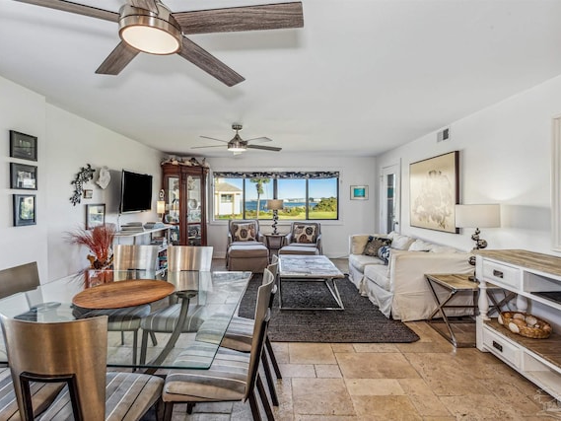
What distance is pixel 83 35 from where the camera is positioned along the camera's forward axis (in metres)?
1.96

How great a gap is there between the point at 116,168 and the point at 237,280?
3.18 m

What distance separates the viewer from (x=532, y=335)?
2387 millimetres

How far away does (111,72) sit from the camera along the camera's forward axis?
1918 mm

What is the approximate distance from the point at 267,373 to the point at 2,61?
9.86 ft

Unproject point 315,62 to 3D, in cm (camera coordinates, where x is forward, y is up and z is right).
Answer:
(237, 112, 26)

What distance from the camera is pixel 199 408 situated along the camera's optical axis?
2.00 m

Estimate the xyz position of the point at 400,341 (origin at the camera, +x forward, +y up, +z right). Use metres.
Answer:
(2.98, -1.25, 1.14)

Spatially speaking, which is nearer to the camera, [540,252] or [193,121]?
[540,252]

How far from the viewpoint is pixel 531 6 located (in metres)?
1.71

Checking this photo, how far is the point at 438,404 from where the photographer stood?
81.3 inches

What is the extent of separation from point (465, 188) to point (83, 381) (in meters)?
4.20

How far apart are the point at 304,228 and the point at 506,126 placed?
4.06 metres

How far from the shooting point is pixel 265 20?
4.61 feet

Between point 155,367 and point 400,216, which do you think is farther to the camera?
point 400,216

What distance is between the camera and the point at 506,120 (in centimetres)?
323

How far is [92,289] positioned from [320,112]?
2926mm

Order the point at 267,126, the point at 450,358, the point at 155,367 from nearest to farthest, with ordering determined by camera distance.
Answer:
the point at 155,367, the point at 450,358, the point at 267,126

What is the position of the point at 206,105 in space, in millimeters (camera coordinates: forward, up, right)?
(3405, 1151, -818)

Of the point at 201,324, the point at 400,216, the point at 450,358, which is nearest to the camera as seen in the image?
the point at 201,324

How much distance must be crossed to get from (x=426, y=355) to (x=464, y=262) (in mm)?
1212

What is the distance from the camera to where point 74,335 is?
997 mm

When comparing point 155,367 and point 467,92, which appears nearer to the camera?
point 155,367
